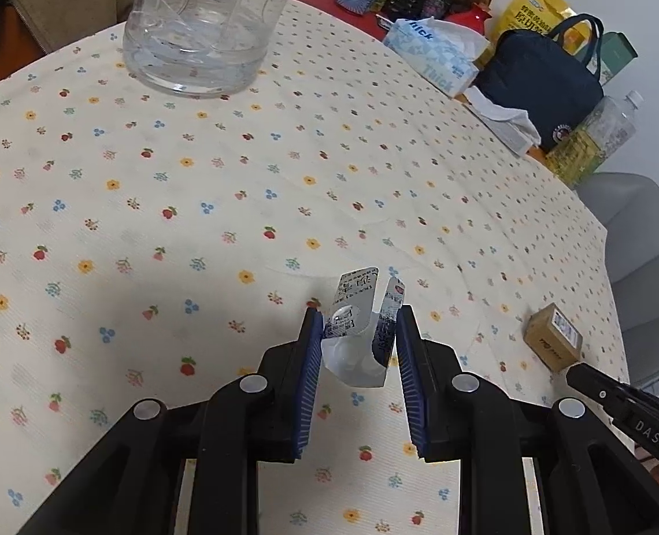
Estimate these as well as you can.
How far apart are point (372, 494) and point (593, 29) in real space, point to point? Around 84.3 centimeters.
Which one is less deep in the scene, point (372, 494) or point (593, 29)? Point (372, 494).
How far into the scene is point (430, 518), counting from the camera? Around 14.2 centimeters.
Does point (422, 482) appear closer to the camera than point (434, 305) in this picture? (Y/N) Y.
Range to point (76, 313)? Around 12.4 centimeters.
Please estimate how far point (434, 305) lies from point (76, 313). Around 20.0 centimeters.
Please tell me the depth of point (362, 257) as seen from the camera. Around 21.4 centimeters.
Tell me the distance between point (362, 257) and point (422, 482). Around 13.4 centimeters.
